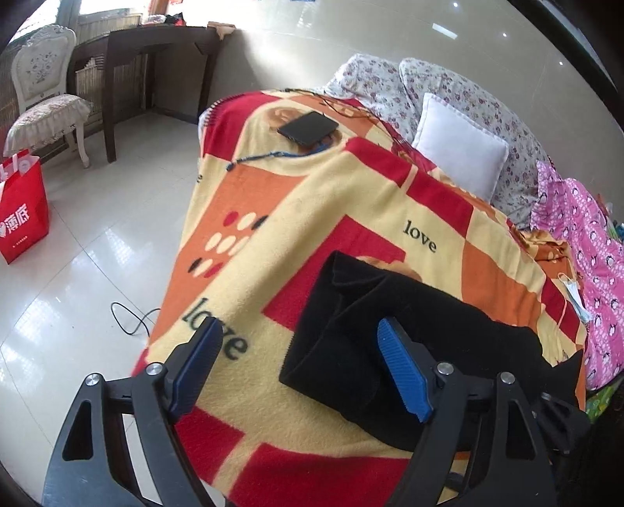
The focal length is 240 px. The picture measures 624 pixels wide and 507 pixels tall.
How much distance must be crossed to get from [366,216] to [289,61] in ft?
4.467

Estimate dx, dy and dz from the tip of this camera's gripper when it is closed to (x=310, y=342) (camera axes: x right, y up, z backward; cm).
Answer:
(0.7, -2.0, -1.4)

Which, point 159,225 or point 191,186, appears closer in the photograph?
point 159,225

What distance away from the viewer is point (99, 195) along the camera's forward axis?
0.853m

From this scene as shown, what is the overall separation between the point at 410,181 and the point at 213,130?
0.423 metres

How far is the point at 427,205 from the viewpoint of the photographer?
0.312 meters

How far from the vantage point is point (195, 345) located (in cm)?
8.7

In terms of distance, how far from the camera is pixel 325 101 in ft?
2.265

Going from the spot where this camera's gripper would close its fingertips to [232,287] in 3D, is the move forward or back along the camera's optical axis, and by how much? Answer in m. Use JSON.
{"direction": "forward", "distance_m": 0.041}

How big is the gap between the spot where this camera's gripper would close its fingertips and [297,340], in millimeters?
25

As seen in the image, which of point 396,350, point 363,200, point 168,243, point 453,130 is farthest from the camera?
point 168,243

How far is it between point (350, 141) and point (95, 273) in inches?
35.52

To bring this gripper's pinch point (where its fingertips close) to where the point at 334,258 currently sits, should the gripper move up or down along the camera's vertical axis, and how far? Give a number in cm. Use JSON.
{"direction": "up", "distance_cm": 3.2}

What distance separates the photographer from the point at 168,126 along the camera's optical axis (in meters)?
1.448

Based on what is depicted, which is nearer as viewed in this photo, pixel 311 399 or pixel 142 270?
pixel 311 399

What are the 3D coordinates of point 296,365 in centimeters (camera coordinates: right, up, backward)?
(-0.2, -6.5, -13.2)

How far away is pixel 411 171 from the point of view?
327 millimetres

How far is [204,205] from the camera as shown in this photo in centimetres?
44.9

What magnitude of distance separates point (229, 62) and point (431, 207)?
5.505 feet

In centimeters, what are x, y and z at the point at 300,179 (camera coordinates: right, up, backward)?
(0.1, 12.7, -39.4)

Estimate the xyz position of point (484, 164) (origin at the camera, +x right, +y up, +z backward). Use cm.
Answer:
(66.8, 32.6, -63.0)

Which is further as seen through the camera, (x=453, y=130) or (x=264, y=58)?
(x=264, y=58)

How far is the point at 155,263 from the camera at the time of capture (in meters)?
0.755

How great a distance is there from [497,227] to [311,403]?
0.402 m

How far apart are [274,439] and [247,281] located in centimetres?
11.4

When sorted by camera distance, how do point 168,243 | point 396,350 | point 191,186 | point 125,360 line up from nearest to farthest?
point 396,350 < point 125,360 < point 168,243 < point 191,186

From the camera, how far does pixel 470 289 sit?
0.828 feet
